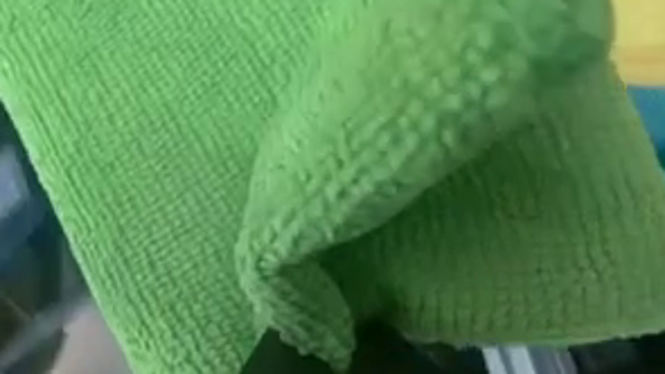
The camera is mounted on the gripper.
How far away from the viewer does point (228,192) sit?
The depth is 0.117 m.
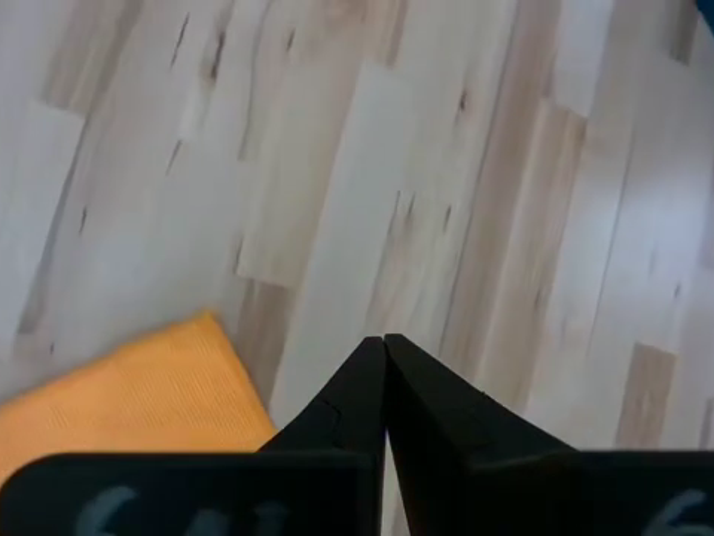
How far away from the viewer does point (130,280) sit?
The depth is 0.245 m.
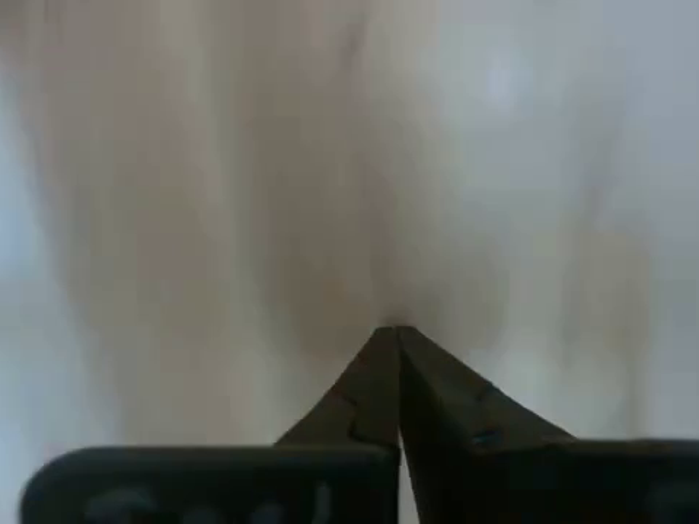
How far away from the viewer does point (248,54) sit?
The depth is 0.089 m.
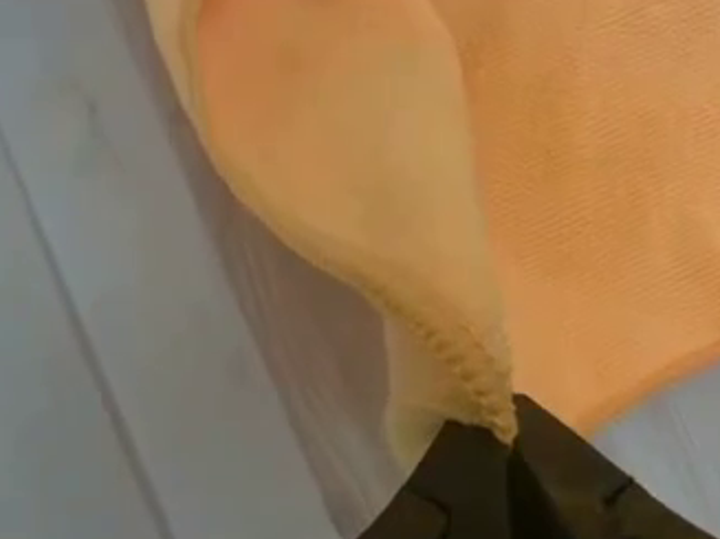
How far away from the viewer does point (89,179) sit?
The depth is 0.214 m.
